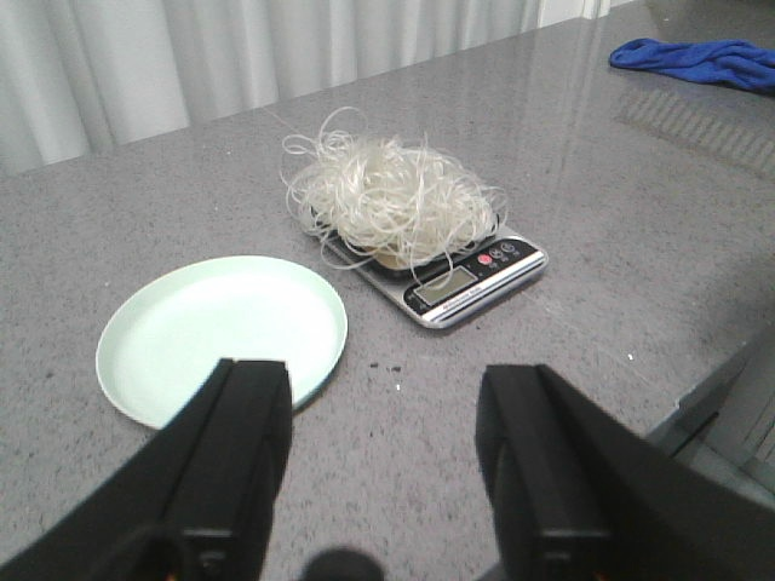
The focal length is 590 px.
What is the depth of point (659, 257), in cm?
55.8
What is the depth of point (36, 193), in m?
0.646
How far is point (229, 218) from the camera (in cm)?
60.7
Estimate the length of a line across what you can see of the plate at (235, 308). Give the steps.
True span: about 18.1 cm
Opposite edges: (96, 356), (345, 319)
Span in pixels = sqrt((345 - 96)^2 + (356 - 319)^2) = 252 px
